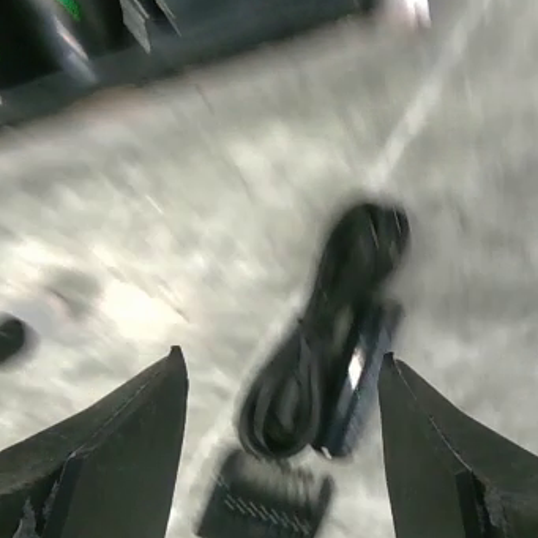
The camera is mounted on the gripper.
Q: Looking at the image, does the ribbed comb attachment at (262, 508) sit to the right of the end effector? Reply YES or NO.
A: NO.
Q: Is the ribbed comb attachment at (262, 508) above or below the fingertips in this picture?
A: Below.
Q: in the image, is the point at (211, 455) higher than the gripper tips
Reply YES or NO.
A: NO.
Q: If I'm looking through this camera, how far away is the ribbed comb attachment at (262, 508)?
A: 25.8 cm.
